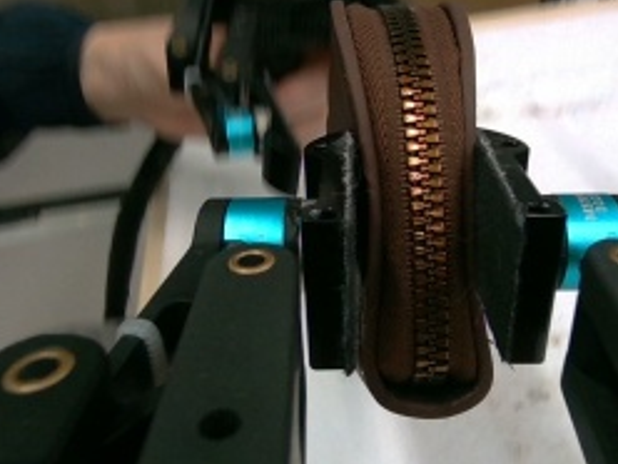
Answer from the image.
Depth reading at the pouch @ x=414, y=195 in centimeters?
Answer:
9.9 cm
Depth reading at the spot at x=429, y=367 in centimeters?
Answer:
10.6 cm
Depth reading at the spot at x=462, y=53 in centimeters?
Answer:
10.1 cm
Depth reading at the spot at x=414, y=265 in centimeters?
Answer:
10.1 cm
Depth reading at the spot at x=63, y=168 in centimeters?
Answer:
176.9 cm
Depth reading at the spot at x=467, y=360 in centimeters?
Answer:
10.5 cm
